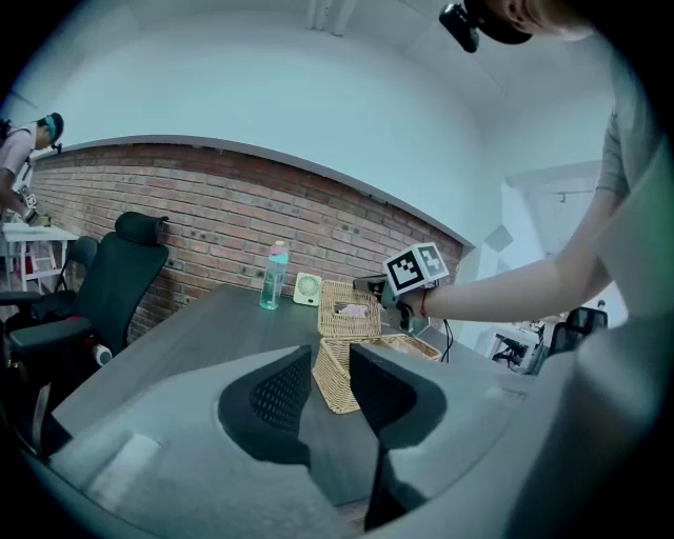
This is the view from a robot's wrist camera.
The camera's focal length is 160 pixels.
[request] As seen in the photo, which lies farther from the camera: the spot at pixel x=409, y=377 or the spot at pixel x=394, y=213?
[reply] Between the spot at pixel x=409, y=377 and the spot at pixel x=394, y=213, the one lying at greater depth is the spot at pixel x=394, y=213.
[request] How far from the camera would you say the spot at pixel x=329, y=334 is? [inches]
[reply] From where the picture was taken, the spot at pixel x=329, y=334 is about 13.8in away.
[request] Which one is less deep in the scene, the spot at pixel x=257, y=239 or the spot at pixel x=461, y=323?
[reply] Comparing the spot at pixel x=257, y=239 and the spot at pixel x=461, y=323, the smaller distance from the camera belongs to the spot at pixel x=257, y=239.
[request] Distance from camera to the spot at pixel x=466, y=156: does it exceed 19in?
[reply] yes
